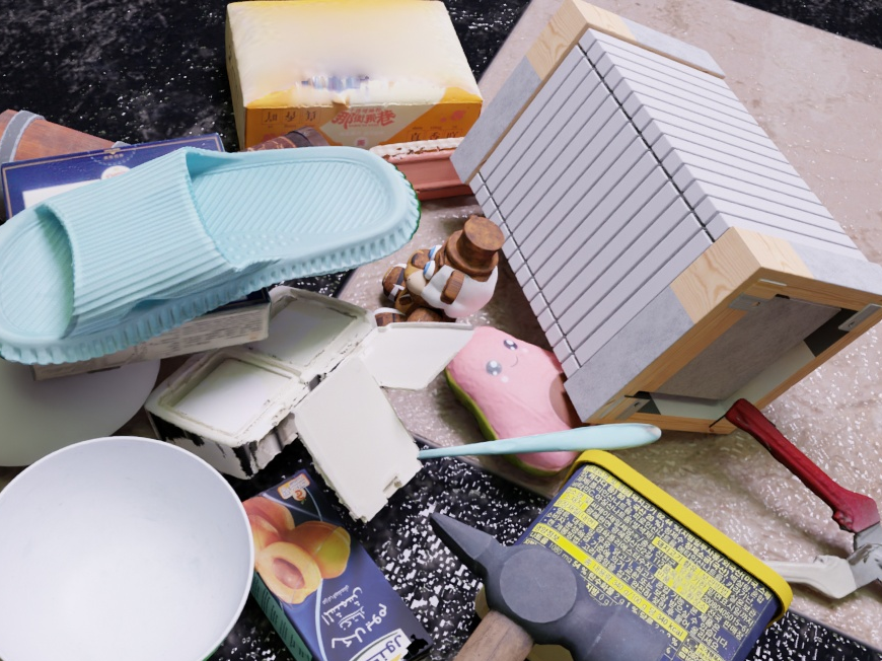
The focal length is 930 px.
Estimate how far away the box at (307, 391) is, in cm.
56.8
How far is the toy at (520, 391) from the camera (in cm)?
61.6
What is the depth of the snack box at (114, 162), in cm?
57.9
